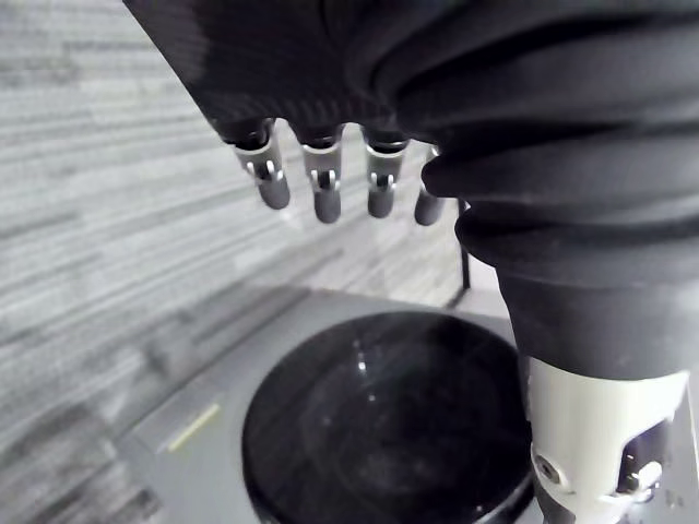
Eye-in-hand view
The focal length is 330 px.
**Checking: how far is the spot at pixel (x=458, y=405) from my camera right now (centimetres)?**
51.0 cm.

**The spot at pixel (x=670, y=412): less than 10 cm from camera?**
Yes.

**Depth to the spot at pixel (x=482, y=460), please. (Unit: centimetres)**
40.8 cm.

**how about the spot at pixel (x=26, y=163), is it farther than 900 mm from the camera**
No.

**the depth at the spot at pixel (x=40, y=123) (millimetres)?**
488 mm.

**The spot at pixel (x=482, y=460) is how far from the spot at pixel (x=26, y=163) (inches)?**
29.6 in.

